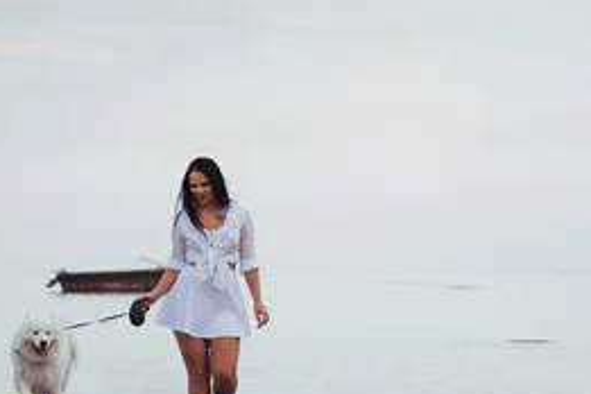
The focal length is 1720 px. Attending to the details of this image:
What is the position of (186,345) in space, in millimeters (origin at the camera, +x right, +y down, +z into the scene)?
(-750, 1025, 12028)

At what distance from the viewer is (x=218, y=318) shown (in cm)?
1185

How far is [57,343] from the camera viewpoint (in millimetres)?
14228

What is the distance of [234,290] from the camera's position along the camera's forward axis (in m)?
11.8

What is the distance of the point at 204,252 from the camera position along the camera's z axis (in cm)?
1172

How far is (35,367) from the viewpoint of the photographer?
14269mm

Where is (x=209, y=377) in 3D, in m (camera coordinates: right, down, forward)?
(-0.60, 1.26, 12.16)

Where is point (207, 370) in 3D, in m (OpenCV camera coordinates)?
(-0.61, 1.21, 12.12)

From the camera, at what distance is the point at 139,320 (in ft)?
37.7

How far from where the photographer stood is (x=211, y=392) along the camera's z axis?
1235cm

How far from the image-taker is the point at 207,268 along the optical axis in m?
11.7

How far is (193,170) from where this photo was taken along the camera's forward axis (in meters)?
11.6
